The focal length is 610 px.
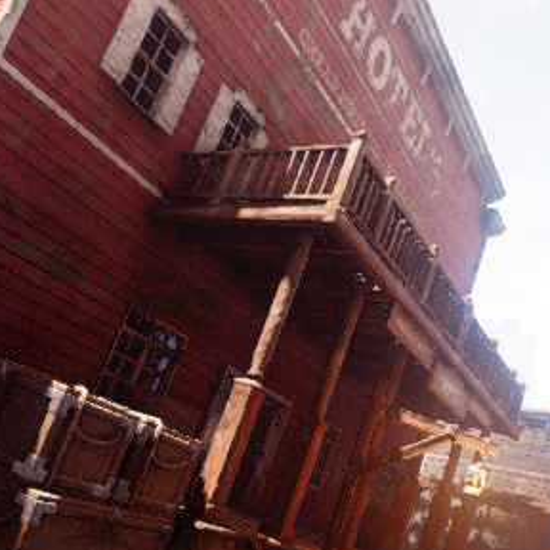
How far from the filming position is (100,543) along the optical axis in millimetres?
5490

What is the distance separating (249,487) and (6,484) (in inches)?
301

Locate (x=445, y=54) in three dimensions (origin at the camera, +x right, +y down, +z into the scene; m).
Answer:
(4.16, -5.35, 16.07)

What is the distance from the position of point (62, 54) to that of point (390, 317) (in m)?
5.51

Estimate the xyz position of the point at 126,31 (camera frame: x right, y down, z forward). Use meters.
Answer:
(-2.04, -3.26, 8.55)

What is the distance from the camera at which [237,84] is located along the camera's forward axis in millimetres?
10525

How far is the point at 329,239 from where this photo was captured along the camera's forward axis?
8.08 m

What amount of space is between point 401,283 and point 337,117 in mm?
5466

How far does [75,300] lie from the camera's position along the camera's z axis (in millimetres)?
8218

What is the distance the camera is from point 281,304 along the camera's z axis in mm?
7465

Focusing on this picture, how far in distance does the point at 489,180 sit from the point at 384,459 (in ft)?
47.7

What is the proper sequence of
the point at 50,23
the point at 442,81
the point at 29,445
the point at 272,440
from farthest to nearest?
1. the point at 442,81
2. the point at 272,440
3. the point at 50,23
4. the point at 29,445

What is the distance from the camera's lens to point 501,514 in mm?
21249

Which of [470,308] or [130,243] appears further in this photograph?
[470,308]

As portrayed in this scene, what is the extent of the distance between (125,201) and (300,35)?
5177mm

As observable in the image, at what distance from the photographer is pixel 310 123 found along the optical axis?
40.3 feet

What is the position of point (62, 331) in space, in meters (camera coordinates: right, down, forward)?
(-2.90, 0.79, 8.07)

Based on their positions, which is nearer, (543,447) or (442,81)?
(442,81)

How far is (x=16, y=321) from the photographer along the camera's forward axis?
7.53 metres

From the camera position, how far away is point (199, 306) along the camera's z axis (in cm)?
1019

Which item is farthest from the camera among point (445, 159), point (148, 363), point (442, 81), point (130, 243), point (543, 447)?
point (148, 363)

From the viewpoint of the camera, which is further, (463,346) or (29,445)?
(463,346)

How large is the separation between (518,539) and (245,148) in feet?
58.1
